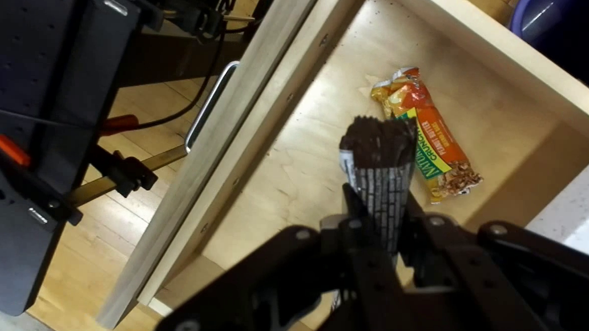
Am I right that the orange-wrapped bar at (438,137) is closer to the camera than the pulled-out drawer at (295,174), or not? yes
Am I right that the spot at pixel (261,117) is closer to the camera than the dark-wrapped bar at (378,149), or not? no
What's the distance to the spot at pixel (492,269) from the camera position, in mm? Roughly 90mm.
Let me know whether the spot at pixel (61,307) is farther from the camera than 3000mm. no
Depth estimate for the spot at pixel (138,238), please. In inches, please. Approximately 52.7in.
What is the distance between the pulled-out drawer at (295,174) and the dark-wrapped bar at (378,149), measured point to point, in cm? I get 25.0cm.
